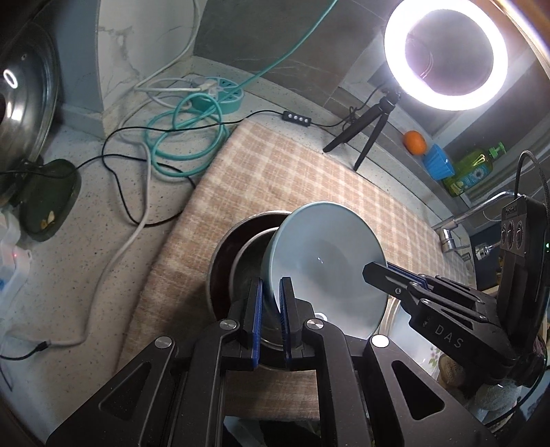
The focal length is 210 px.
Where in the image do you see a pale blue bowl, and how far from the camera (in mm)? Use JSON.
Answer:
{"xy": [327, 265], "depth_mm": 174}

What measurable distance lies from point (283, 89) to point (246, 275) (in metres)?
0.438

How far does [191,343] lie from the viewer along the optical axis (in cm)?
7.1

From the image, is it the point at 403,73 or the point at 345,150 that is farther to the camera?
the point at 345,150

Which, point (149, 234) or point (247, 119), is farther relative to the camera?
point (247, 119)

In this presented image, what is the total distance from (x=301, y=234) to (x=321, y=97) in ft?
1.367

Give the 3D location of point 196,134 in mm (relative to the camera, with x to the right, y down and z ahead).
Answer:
(-130, -163, 326)

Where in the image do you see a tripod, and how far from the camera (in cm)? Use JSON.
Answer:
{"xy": [388, 103], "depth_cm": 30.7}

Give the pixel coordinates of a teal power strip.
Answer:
(222, 105)

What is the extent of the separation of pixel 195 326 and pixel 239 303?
0.129 m

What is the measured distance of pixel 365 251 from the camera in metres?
0.171

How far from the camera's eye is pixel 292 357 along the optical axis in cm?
6.7

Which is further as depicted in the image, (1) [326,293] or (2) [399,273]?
(1) [326,293]

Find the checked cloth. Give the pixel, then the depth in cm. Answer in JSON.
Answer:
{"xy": [275, 165], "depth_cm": 31.7}

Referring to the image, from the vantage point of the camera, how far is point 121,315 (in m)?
0.184

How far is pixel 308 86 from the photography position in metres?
0.402

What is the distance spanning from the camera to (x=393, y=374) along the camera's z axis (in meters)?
0.048

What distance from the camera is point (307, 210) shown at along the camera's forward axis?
0.500 ft

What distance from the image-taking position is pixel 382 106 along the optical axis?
0.318 meters

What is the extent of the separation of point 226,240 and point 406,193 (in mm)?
584

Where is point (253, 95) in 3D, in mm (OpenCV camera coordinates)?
(-43, -323, 438)
